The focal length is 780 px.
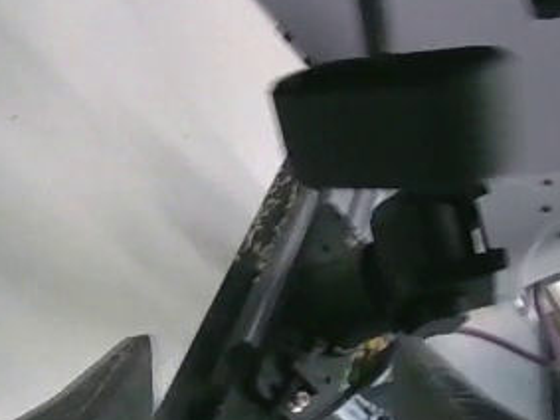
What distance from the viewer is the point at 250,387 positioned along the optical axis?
1.564 feet

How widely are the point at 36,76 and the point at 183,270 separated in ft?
0.477

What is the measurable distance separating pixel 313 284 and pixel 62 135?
19.7cm

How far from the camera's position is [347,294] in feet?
1.678

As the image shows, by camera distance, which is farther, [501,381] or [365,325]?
[501,381]

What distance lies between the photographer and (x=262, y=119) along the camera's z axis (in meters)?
0.620

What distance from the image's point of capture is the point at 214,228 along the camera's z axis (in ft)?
1.720

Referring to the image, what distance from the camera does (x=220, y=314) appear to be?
0.502m

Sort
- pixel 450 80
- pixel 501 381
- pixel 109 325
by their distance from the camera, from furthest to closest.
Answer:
pixel 501 381
pixel 109 325
pixel 450 80

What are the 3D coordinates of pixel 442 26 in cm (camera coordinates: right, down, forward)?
(15.2, -17.0, 73.5)

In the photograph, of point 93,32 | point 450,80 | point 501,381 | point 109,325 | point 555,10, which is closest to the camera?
point 450,80

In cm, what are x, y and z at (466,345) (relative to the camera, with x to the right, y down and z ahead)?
(17.1, 12.5, 70.5)

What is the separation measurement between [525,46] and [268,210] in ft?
1.028

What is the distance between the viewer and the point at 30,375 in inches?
14.88

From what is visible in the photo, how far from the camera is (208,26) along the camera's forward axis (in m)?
0.617

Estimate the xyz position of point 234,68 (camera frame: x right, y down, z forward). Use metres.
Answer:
(-0.036, -0.111, 0.620)

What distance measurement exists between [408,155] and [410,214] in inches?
12.21

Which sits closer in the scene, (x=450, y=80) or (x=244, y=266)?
(x=450, y=80)

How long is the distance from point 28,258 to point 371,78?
295mm

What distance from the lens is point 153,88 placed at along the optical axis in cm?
53.7

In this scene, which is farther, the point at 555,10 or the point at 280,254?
the point at 280,254

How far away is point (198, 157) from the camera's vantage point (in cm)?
54.3

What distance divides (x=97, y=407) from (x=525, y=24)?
68.5 centimetres
